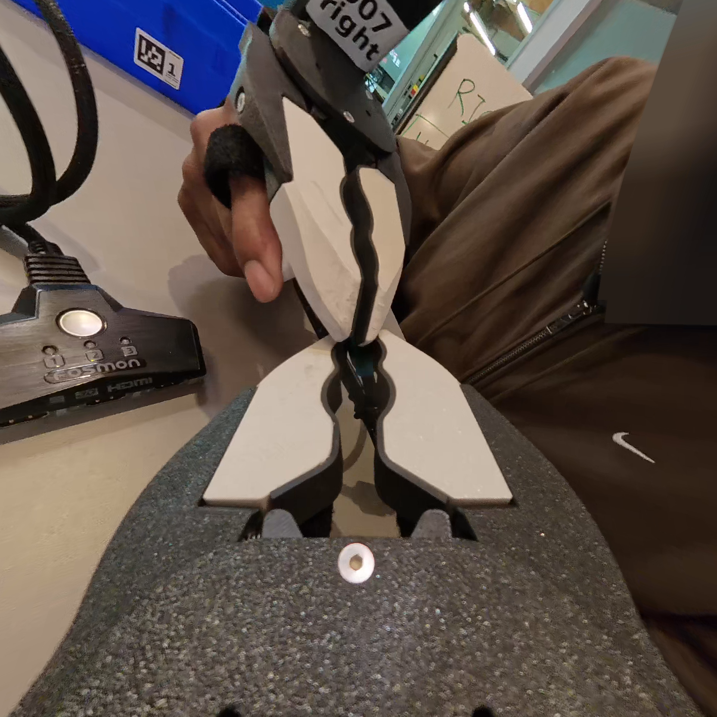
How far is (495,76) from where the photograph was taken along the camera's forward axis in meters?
0.584

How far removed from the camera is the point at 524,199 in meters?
0.273

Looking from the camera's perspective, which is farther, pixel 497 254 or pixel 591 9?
pixel 591 9

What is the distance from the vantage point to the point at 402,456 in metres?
0.072

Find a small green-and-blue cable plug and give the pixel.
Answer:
[364, 366]

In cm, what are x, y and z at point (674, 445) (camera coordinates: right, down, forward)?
(20.8, 5.7, 19.7)

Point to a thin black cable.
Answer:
(359,403)

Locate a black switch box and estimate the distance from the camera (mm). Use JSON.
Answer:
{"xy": [89, 365], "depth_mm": 131}

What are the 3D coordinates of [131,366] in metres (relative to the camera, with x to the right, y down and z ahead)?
(-0.107, 0.004, 0.142)

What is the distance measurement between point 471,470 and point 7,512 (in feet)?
0.525

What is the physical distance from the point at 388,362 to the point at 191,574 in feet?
0.247

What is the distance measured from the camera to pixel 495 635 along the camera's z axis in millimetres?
42

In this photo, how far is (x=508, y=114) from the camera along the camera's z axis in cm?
32.4

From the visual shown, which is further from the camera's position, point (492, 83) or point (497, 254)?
point (492, 83)

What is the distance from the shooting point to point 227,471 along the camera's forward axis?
0.226 ft

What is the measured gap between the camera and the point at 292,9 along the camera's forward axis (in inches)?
5.40

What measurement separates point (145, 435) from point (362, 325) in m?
0.120

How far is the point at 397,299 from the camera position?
0.396 m

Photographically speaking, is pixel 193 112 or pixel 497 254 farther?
pixel 193 112

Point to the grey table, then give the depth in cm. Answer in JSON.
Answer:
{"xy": [128, 217], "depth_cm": 21.3}

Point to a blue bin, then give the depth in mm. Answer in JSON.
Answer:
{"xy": [155, 42], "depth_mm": 296}

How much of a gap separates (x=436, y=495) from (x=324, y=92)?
15.8cm
